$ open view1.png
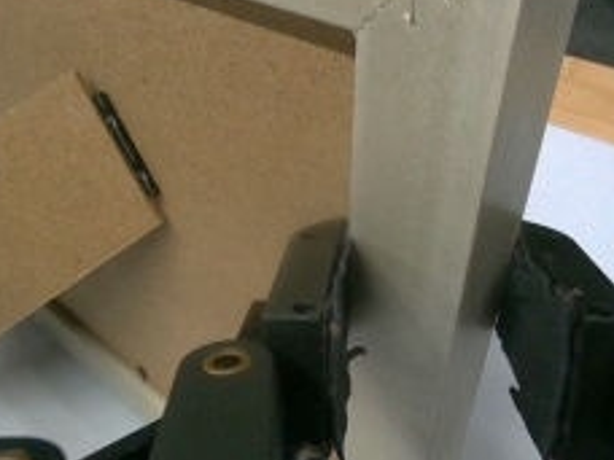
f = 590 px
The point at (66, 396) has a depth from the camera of 10 in.
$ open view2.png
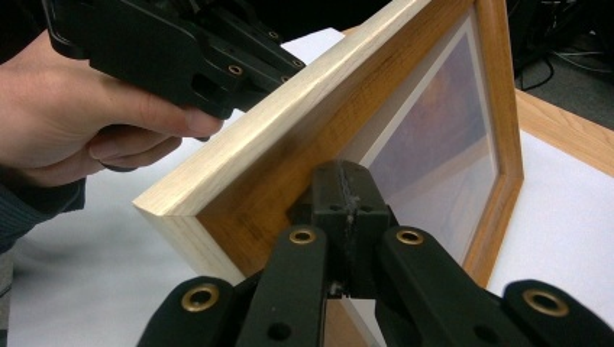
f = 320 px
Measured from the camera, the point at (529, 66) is 61 in away.
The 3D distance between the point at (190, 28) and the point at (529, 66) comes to 74 in.
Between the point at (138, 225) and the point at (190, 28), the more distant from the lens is the point at (138, 225).
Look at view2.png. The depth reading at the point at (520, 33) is 51 in.
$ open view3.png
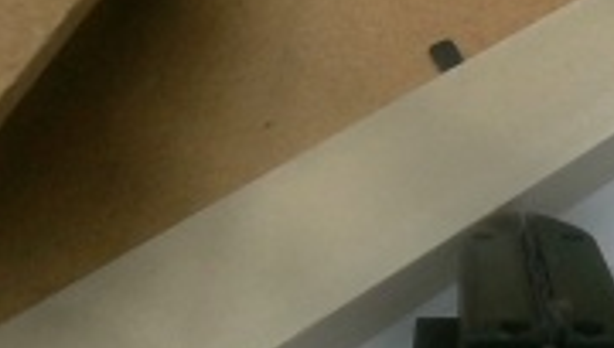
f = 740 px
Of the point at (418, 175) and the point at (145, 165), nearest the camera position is the point at (418, 175).
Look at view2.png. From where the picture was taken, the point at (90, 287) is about 10 in away.
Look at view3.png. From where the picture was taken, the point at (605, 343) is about 3 in away.
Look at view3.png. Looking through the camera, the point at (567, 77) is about 5 in away.
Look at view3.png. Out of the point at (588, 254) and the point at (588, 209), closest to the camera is the point at (588, 254).
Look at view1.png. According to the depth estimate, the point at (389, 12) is 3 in from the camera.
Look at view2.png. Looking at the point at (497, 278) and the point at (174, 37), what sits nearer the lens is the point at (174, 37).
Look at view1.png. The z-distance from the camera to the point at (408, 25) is 3 in.
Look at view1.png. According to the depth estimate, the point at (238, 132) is 5 in from the camera.
